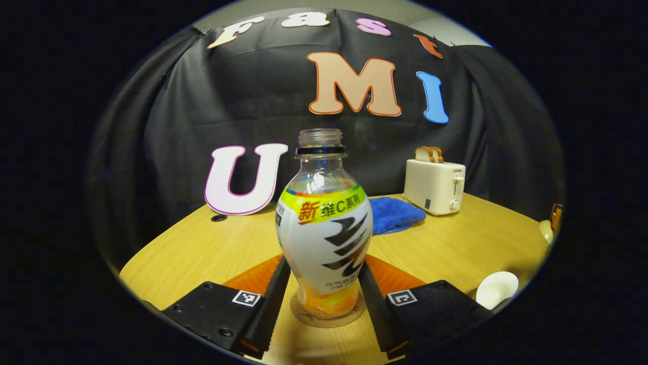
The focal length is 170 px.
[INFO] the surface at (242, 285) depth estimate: 8.1 cm
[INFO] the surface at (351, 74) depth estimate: 49.7 cm
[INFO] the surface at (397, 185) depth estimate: 63.4 cm
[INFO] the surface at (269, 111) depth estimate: 51.7 cm
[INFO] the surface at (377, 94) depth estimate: 53.0 cm
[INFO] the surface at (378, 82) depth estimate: 51.7 cm
